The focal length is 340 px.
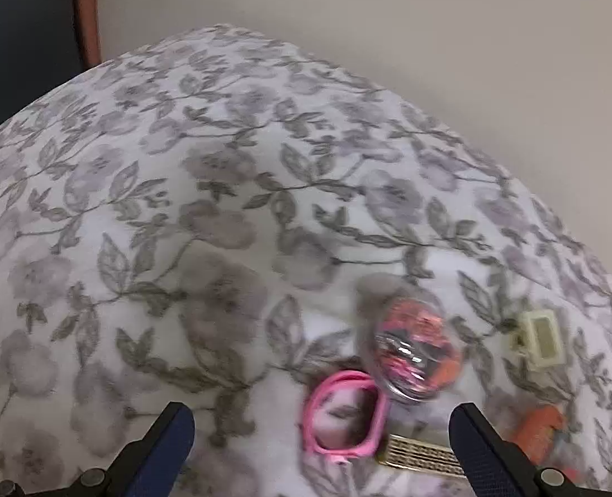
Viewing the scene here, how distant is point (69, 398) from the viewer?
0.18m

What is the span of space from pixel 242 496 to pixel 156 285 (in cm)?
15.8

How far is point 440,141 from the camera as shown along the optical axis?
0.40 metres

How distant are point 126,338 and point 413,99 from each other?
464 millimetres

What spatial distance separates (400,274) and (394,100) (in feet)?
0.95

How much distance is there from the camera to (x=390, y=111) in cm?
41.9

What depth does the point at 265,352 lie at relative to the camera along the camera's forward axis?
0.22 m

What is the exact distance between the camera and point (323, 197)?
0.31m

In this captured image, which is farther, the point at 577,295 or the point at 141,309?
the point at 577,295

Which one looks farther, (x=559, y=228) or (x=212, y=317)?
(x=559, y=228)

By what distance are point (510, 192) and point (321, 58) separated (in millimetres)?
345

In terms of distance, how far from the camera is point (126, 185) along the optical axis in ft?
0.95

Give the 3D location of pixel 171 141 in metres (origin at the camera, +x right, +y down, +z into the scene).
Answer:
(-0.139, -0.118, 0.331)

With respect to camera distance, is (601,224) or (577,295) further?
(601,224)

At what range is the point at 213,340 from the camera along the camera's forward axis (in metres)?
0.22

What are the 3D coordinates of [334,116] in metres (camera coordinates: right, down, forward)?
(0.032, -0.158, 0.389)

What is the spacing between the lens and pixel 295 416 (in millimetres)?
198
